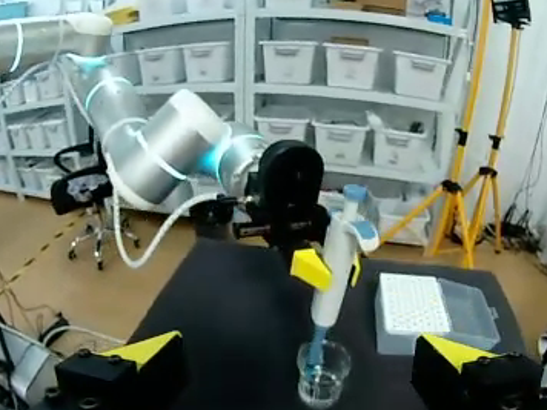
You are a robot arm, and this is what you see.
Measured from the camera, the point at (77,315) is 1.4 m away.
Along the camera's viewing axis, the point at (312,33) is 1.9 m out.
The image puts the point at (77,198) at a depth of 1.6 m.
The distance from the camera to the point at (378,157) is 1.7 m.
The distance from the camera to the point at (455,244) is 2.0 m.
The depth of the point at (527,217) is 2.0 m.
